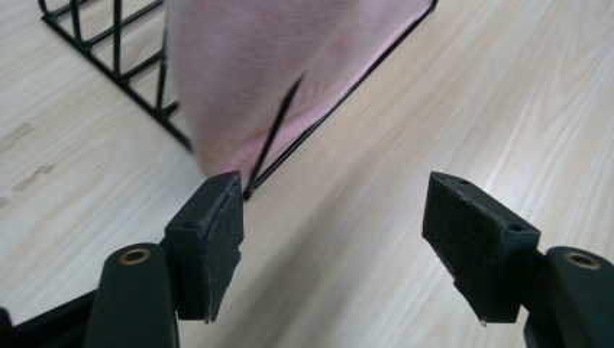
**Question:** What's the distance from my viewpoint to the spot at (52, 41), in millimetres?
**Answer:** about 180 mm

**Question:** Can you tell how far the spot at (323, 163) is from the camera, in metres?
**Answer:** about 0.172 m

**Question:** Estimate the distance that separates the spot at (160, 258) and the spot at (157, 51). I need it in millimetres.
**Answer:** about 163 mm

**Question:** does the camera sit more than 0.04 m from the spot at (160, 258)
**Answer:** yes

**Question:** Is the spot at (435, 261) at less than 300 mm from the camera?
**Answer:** yes

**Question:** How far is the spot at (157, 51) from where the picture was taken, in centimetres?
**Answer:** about 18.7 cm

